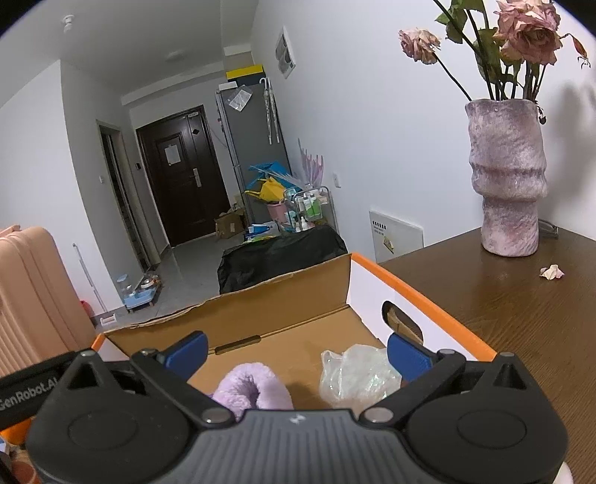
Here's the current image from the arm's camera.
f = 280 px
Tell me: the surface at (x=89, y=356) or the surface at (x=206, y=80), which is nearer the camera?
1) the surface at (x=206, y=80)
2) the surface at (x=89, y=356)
2)
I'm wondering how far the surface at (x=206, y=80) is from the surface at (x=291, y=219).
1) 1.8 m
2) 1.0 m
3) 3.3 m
3)
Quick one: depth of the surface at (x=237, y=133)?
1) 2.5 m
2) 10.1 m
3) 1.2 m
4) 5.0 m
1)
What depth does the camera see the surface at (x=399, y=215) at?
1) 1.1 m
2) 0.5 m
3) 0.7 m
1)
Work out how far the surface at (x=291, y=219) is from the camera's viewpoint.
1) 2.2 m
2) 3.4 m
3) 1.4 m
1)
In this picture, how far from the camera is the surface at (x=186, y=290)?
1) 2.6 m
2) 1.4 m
1)
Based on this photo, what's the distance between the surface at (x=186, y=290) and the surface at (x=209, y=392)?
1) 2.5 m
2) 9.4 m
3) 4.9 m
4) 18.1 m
1)
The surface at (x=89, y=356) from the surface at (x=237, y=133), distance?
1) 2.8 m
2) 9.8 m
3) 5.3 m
1)
